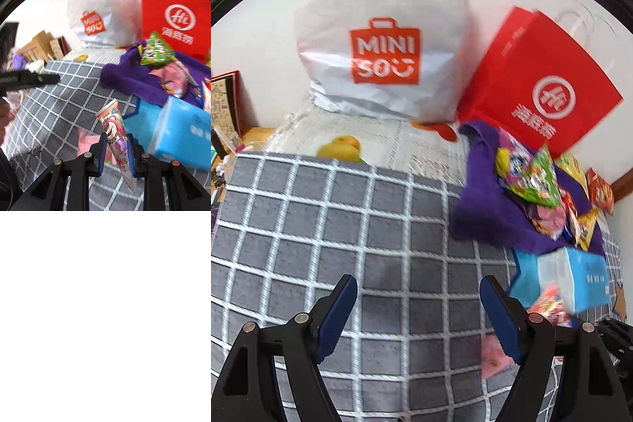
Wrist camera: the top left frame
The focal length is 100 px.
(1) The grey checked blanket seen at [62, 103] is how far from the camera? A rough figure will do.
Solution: 0.22 meters.
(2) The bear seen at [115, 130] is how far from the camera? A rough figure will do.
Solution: 0.11 meters.
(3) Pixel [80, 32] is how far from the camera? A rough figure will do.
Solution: 0.31 meters.
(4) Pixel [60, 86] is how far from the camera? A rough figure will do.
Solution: 0.26 meters.
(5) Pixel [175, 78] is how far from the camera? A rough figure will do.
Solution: 0.14 meters.
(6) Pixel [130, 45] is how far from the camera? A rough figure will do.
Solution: 0.31 meters.
